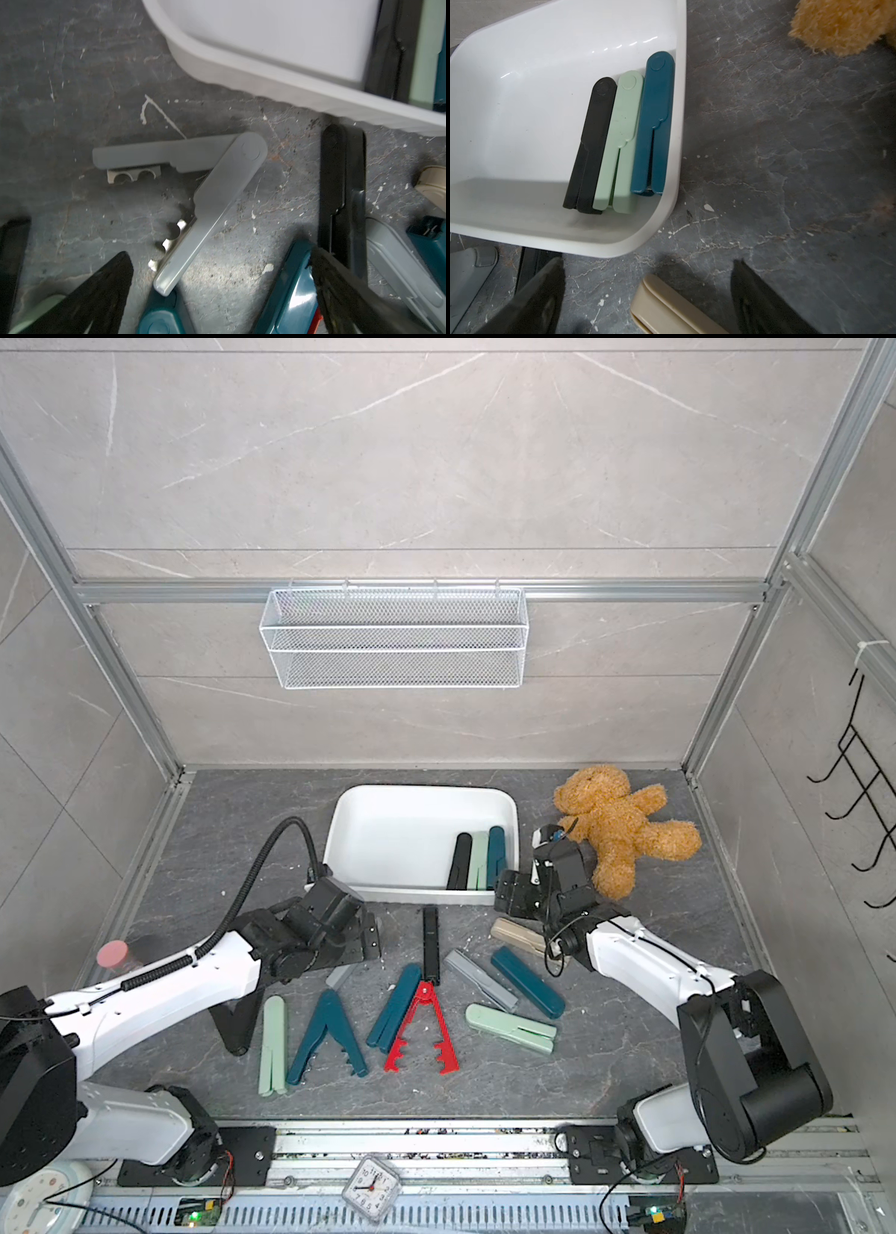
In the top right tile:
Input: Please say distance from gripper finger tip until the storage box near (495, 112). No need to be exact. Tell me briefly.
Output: About 36 cm straight-line.
